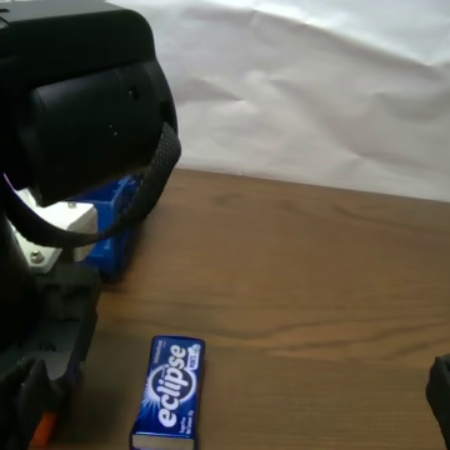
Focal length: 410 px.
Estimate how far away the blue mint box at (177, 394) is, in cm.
25.3
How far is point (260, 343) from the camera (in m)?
0.334
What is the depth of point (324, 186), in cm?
62.6
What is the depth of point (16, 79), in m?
0.124
